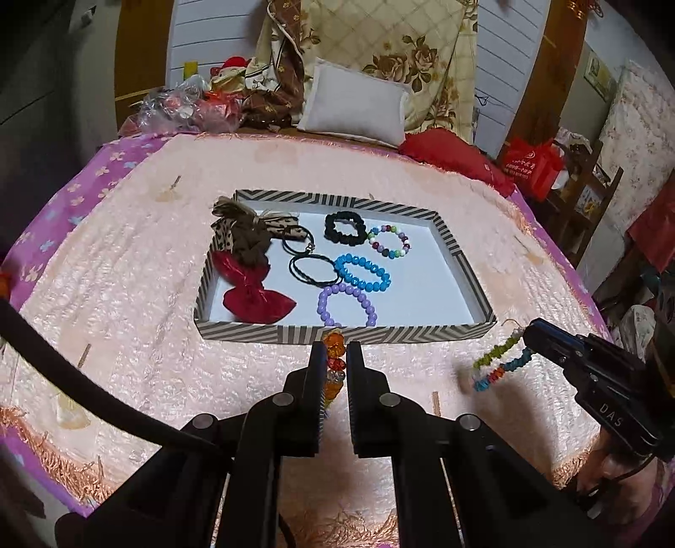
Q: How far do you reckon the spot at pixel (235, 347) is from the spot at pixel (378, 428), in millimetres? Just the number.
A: 199
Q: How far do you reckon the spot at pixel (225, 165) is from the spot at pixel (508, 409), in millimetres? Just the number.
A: 642
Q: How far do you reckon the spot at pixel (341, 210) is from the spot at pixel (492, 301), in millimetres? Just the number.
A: 275
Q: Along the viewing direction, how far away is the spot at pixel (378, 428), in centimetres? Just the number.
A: 6.9
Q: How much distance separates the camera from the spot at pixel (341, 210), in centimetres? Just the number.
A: 39.4
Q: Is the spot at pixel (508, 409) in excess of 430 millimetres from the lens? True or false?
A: False
